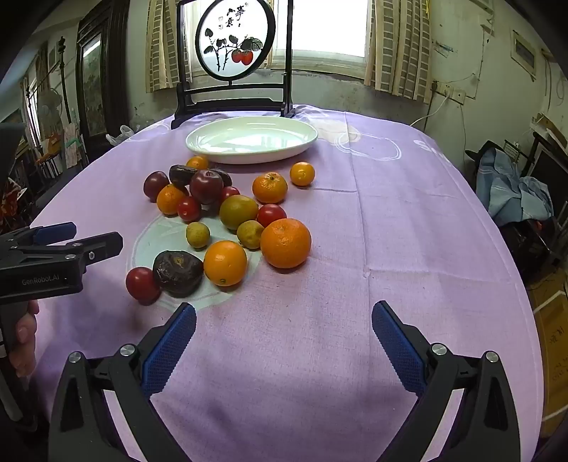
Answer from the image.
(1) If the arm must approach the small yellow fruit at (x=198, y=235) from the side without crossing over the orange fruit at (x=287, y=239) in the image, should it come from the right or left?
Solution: Left.
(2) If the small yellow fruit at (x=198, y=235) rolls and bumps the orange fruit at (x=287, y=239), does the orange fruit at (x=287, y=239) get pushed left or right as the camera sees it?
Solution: Right.
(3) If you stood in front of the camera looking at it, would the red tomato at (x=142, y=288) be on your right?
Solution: Yes.
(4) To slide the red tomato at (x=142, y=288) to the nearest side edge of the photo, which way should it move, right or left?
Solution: Left.
